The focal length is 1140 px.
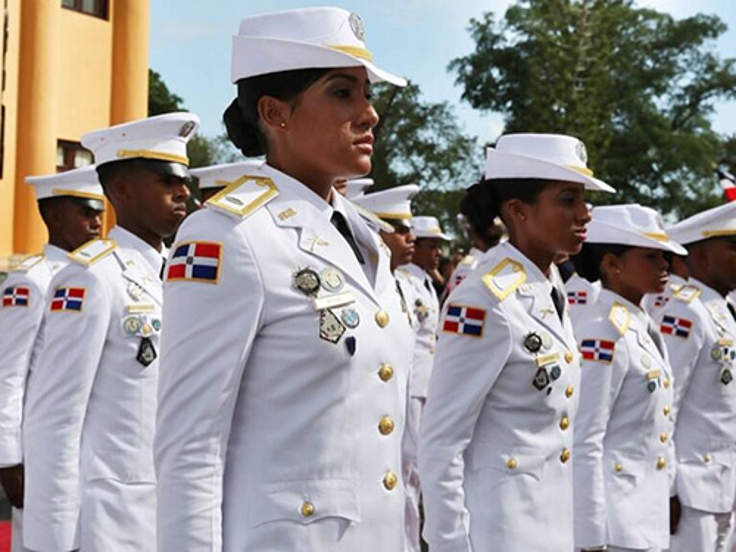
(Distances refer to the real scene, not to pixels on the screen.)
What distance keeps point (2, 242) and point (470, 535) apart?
45.8ft

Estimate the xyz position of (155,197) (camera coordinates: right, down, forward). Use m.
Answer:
(-0.79, -0.29, 4.24)

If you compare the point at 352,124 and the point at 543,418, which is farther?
the point at 543,418

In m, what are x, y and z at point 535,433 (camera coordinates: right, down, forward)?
(0.53, 0.50, 3.61)

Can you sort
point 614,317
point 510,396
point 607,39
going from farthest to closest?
point 607,39 > point 614,317 > point 510,396

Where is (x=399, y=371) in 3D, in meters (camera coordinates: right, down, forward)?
(0.07, 0.21, 2.50)

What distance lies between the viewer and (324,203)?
2.53 metres

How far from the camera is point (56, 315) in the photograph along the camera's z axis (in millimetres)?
4019

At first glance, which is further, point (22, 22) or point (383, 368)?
point (22, 22)

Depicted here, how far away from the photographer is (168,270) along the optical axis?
2369 millimetres

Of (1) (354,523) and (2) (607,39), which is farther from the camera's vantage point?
(2) (607,39)

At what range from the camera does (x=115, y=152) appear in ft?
14.0

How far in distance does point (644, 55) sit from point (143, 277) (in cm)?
4597

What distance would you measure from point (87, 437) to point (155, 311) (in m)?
0.51

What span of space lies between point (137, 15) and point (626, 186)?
2934 centimetres

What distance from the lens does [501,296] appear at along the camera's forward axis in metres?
3.63

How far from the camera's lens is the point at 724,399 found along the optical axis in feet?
17.1

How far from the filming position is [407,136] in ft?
152

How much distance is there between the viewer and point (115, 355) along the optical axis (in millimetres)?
4020

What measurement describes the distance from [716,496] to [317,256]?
10.9 feet

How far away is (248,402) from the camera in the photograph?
2347 millimetres

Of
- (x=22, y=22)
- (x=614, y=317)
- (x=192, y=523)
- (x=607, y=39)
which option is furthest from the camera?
(x=607, y=39)

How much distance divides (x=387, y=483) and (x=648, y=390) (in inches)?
88.1
